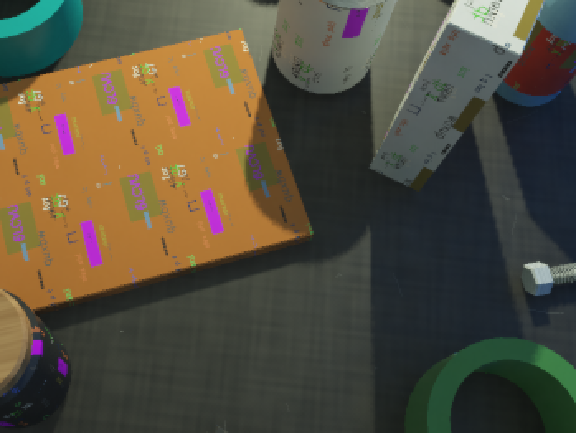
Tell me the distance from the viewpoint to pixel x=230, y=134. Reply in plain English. The distance from the camera to pixel x=230, y=134 comes out to 0.508 m.
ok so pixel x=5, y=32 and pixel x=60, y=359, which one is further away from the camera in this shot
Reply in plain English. As for pixel x=5, y=32 and pixel x=60, y=359, the farther away is pixel x=5, y=32.
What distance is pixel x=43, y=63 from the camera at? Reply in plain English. Pixel x=43, y=63 lies at roughly 0.518 m from the camera.
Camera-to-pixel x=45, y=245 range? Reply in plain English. The depth of pixel x=45, y=245 is 0.466 m.
